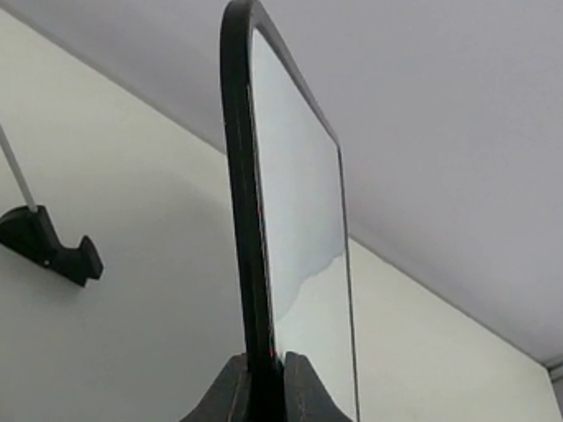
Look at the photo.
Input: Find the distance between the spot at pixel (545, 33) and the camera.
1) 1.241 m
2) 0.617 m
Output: 2)
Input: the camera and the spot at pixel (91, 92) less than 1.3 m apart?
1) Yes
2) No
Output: 1)
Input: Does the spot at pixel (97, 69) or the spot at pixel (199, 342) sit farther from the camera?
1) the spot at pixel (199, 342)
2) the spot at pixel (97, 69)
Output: 2)
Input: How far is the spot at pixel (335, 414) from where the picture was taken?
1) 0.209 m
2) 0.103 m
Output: 2)
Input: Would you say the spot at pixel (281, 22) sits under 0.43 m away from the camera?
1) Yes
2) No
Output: 2)
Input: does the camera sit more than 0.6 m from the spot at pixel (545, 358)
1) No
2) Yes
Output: 2)
